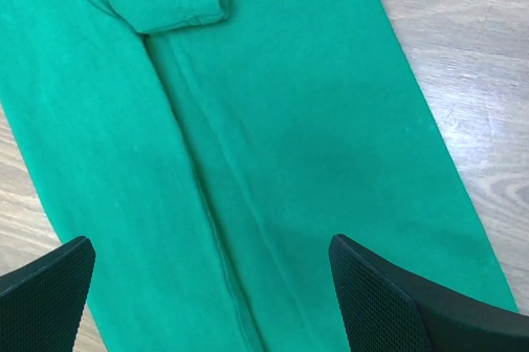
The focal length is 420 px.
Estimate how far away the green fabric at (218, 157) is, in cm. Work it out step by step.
Physical size: about 24.0 cm
Edge pixels: (55, 230), (411, 73)
Size in the image = sqrt((411 - 55)^2 + (230 - 73)^2) = 389 px
Depth = focal length * physical size / size in the image = 420 * 24.0 / 389 = 25.9 cm
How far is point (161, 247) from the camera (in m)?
0.27
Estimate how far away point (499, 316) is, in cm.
7.5
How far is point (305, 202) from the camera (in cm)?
23.6
